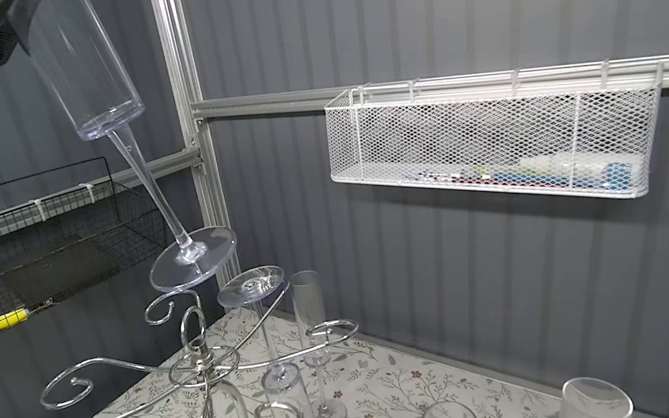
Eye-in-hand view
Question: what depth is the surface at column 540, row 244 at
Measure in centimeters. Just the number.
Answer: 65.5

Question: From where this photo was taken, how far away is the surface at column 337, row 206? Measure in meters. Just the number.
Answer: 0.837

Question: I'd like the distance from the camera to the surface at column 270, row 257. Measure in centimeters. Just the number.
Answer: 99.6

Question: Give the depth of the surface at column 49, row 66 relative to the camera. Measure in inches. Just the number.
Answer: 9.2

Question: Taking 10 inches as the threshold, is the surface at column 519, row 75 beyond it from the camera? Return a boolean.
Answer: True

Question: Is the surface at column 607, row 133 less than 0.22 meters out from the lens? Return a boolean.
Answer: False

